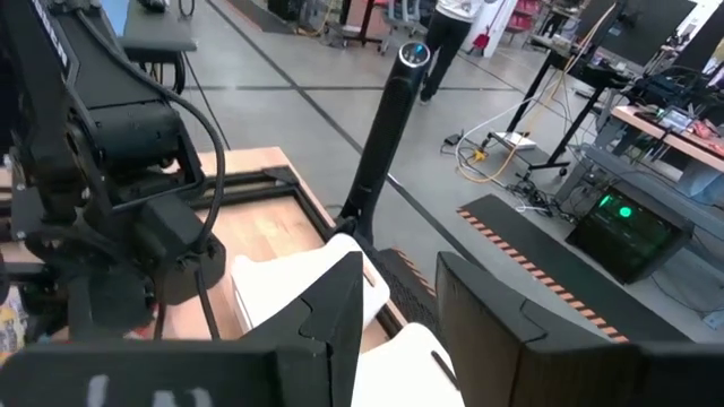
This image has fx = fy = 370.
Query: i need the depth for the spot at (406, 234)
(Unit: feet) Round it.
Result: Roughly 7 feet
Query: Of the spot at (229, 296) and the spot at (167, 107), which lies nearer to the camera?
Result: The spot at (167, 107)
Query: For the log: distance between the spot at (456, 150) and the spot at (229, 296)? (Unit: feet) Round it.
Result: Roughly 10 feet
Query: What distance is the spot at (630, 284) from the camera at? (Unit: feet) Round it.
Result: Roughly 8 feet
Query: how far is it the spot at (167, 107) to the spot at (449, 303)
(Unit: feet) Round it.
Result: Roughly 1 foot
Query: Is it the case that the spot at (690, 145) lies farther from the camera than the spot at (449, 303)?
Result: Yes
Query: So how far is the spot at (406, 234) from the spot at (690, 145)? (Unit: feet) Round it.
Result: Roughly 6 feet
